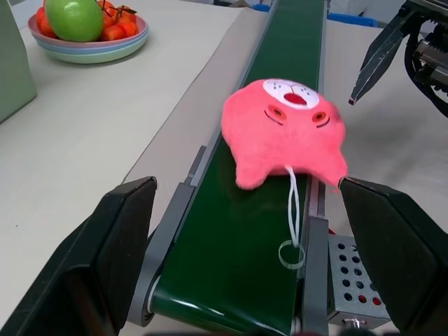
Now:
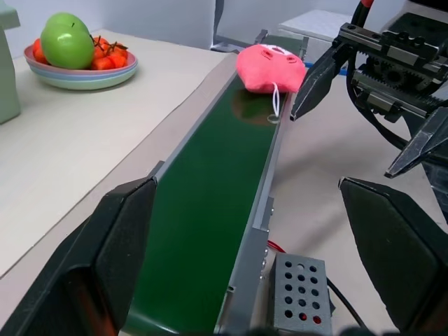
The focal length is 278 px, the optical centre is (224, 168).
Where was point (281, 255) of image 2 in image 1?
[332, 237]
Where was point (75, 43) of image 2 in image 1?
[83, 12]
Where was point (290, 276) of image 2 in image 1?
[344, 259]
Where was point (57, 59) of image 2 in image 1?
[66, 32]
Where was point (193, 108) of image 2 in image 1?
[214, 77]
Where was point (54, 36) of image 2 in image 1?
[61, 5]
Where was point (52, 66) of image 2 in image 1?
[61, 40]
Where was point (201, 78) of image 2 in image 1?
[217, 40]
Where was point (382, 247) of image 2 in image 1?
on the gripper
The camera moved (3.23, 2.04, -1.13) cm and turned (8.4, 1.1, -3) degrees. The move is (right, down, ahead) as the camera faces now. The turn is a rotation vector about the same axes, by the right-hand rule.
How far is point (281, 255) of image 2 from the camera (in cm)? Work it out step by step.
Same point in image 1: (332, 237)
Lens distortion: small
Without the rotation = (332, 237) rotated by (-8.4, -1.1, 3) degrees = (326, 287)
Shift in x = 326 − 281 = 45 px
Pixels from centre = 326 − 224 = 102 px
Depth = (focal length × move right − pixels from centre × move ahead) ÷ shift = (278 × 3.23 − 102 × (-1.13)) ÷ 45 = (897.94 − (-115.26)) ÷ 45 = 1013.2 ÷ 45 = 22.5 cm
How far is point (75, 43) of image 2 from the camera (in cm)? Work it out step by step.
Same point in image 1: (83, 12)
Lens distortion: small
Without the rotation = (83, 12) rotated by (-8.4, -1.1, 3) degrees = (93, 54)
Shift in x = 93 − 75 = 18 px
Pixels from centre = 93 − 224 = -131 px
Depth = (focal length × move right − pixels from centre × move ahead) ÷ shift = (278 × 3.23 − (-131) × (-1.13)) ÷ 18 = (897.94 − 148.03) ÷ 18 = 749.91 ÷ 18 = 41.7 cm
